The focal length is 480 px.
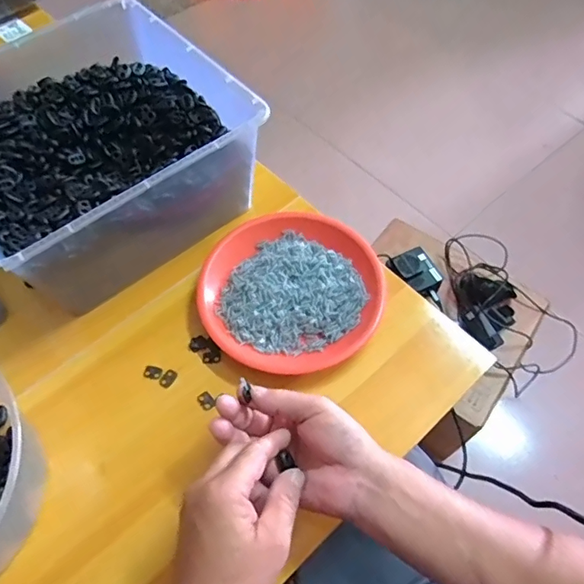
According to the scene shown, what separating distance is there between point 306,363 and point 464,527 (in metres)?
0.197

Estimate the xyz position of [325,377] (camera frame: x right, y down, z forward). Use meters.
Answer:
(0.033, 0.084, 0.470)

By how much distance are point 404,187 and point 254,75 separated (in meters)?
0.769

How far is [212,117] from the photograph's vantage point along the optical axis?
552 mm

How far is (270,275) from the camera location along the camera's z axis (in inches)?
20.22

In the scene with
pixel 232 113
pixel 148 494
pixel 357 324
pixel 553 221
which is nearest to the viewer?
pixel 148 494

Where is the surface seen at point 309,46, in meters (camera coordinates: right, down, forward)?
(0.067, -0.961, 1.879)

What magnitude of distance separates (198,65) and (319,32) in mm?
1535

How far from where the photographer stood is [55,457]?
0.451 meters

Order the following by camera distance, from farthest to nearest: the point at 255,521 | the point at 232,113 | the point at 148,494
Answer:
the point at 232,113 > the point at 148,494 > the point at 255,521

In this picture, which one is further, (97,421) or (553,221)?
(553,221)

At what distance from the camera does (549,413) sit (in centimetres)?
97.5

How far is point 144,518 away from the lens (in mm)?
428

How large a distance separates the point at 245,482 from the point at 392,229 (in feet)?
2.221

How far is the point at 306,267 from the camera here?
52.4 cm

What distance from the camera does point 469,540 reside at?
34.0cm

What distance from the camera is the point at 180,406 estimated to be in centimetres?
47.2

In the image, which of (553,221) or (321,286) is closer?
(321,286)

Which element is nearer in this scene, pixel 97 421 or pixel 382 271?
pixel 97 421

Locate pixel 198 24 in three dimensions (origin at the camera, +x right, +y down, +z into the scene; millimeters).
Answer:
(-350, -1005, 1802)

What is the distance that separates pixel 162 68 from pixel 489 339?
0.605 m

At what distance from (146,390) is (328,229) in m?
0.260

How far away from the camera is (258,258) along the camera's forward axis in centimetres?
53.8
